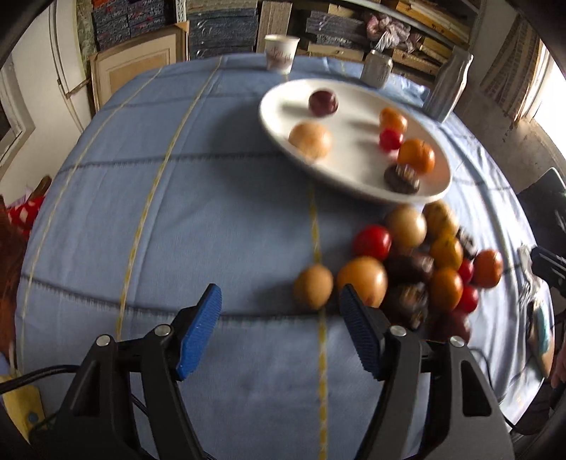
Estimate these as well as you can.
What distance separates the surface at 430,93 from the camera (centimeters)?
roughly 34.2 centimeters
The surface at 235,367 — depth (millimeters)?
roughly 126 millimeters
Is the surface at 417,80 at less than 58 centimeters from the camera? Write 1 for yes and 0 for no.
0
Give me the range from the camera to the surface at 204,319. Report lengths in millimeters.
roughly 90 millimeters
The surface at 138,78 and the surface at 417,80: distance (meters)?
roughly 1.521 meters
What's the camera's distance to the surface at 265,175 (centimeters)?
roughly 21.0 centimeters
